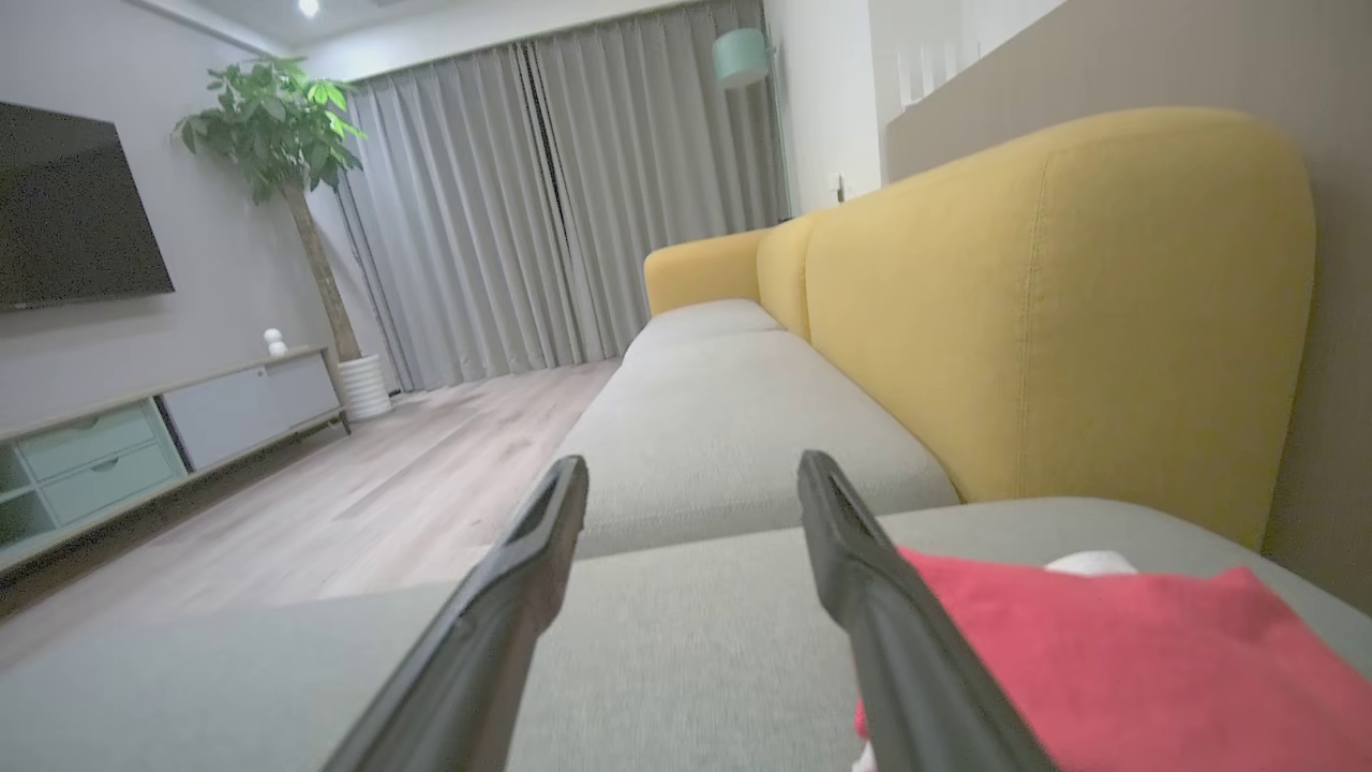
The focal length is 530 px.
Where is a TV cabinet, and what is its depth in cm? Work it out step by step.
Position in the image: (162, 429)
Edges: (135, 395), (174, 489)
Size in pixels = √((174 − 135)² + (489 − 395)²) = 102 px
Physical size ≈ 36.1 cm
Distance from the camera = focal length × physical size / size in pixels = 530 × 36.1 / 102 = 187.6 cm
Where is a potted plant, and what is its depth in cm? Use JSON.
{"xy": [280, 129], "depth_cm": 264.3}
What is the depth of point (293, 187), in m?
2.847
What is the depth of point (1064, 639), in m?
0.207
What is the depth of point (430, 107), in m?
3.379
